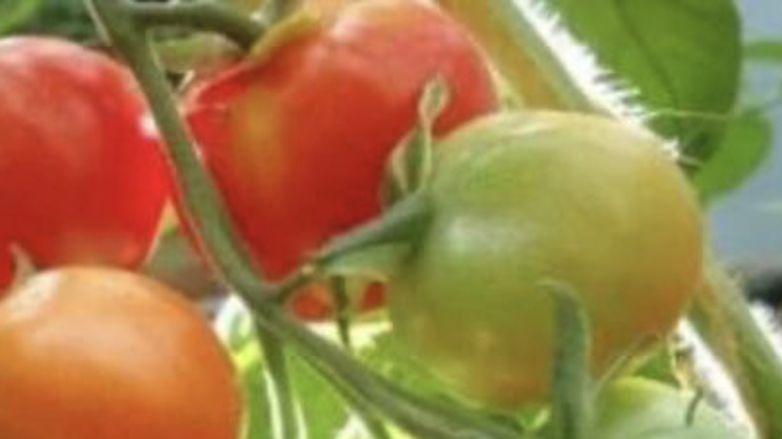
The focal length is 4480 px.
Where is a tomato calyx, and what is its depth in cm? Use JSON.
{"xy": [556, 434], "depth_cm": 66.6}
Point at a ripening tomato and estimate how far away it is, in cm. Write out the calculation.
Position in the image: (542, 240)
Edge pixels: (407, 341), (674, 163)
Size in pixels = sqrt((674 - 407)^2 + (341 - 163)^2) = 321 px
True size: about 5.1 cm
Depth = focal length * true size / size in pixels = 4480 * 5.1 / 321 = 71.2 cm
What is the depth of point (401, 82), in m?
0.766
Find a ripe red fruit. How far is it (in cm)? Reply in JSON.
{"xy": [33, 165], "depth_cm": 79.0}
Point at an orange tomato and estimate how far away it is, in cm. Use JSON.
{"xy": [105, 401], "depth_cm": 70.8}
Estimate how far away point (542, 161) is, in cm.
71.9
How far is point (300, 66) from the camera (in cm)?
77.1
